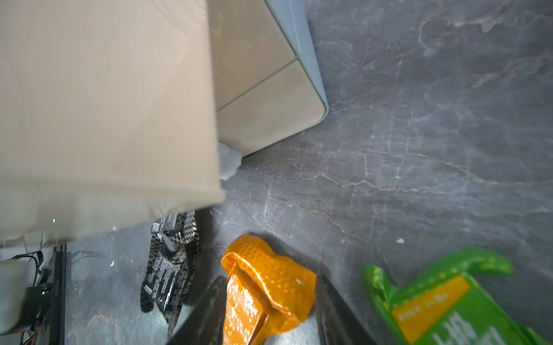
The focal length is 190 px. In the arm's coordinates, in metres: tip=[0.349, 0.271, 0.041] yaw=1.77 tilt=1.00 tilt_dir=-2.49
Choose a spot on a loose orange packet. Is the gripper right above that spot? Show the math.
Loose orange packet: pixel (266, 294)
Spot straight below the gripper: (290, 278)
Offset right in the picture: about -0.013 m
Offset up in the picture: about -0.008 m
Picture right, in the arm's axes = (cos(yaw), sin(yaw)) = (cos(1.77), sin(1.77)) = (-0.198, 0.980)
Picture up, in the arm's axes = (-sin(yaw), cos(yaw)) = (-0.980, -0.198)
Move = offset right * picture right + offset up * picture up = -0.013 * (-0.198, 0.980) + (-0.008) * (-0.980, -0.198) = (0.010, -0.011) m
Goal = tip + move = (0.349, 0.271) + (0.010, -0.011) = (0.359, 0.260) m
Distance to move = sqrt(0.010^2 + (-0.011)^2) = 0.015 m
Lined up (within 0.02 m)? 0.015 < 0.02, so yes
